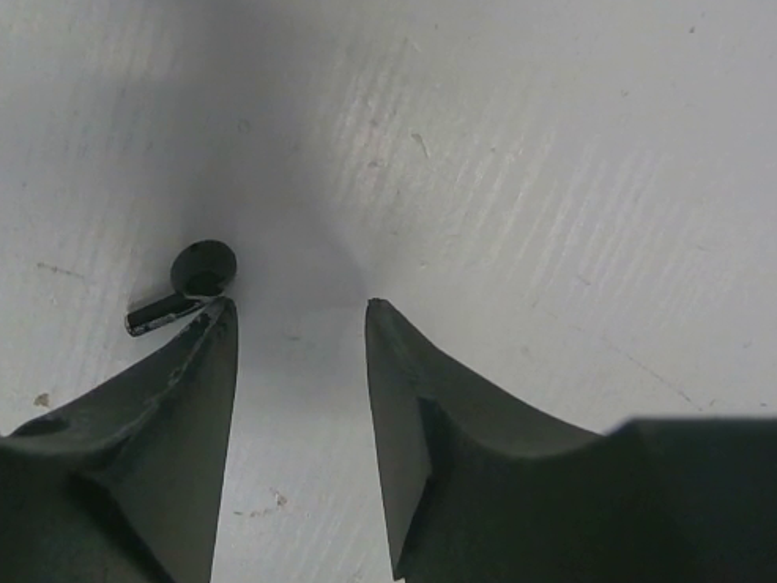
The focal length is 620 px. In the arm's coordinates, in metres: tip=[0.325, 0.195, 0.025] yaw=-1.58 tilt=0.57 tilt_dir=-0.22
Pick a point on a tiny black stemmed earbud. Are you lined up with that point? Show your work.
Tiny black stemmed earbud: at (202, 273)
Going straight down, the gripper lands at: (298, 300)
Offset right in the picture: about -0.023 m
Offset up in the picture: about 0.011 m
Picture right, in the arm's axes = (cos(yaw), sin(yaw)) = (cos(-1.58), sin(-1.58)) = (-0.009, -1.000)
Picture up, in the arm's axes = (-sin(yaw), cos(yaw)) = (1.000, -0.009)
Move = offset right * picture right + offset up * picture up = -0.023 * (-0.009, -1.000) + 0.011 * (1.000, -0.009) = (0.011, 0.023) m
Target = tip + move = (0.325, 0.195) + (0.011, 0.023) = (0.336, 0.218) m
Distance to move = sqrt(0.011^2 + 0.023^2) = 0.025 m
Lined up (within 0.02 m)? 0.025 >= 0.02, so no
